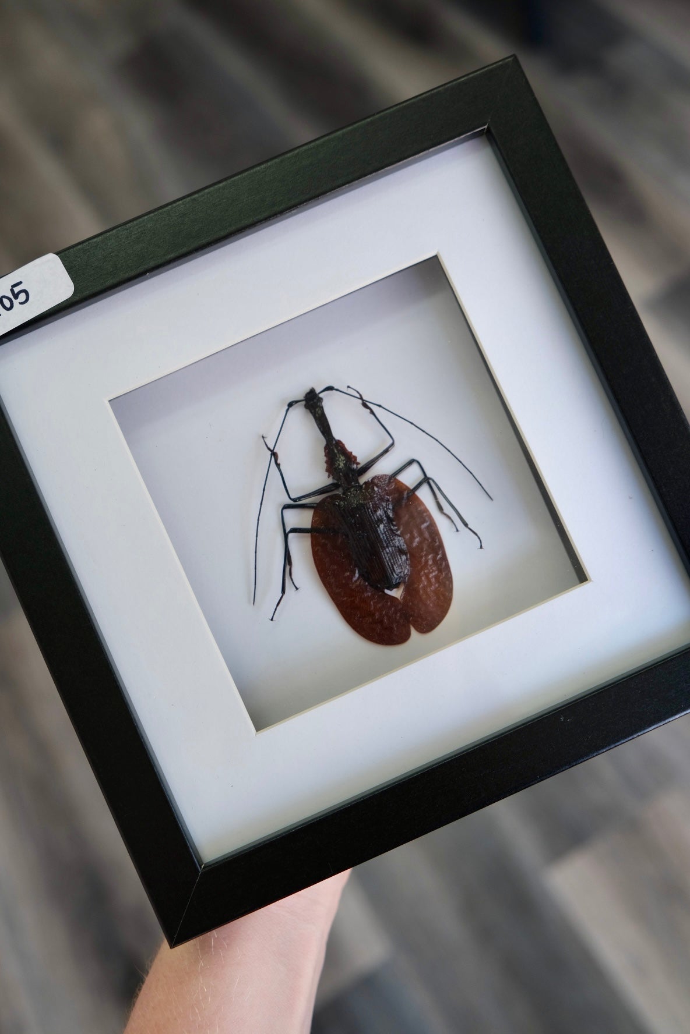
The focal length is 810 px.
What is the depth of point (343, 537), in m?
0.231
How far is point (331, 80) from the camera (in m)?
0.322
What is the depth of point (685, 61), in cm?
31.1
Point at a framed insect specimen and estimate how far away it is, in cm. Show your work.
Position in the image: (370, 535)
Opposite edges: (306, 393), (418, 631)
Size in pixels = √((418 − 306)² + (631 − 393)²) = 263 px
Actual size ≈ 7.5 cm
Distance from the camera = focal length × actual size / size in pixels = 810 × 7.5 / 263 = 23.1 cm
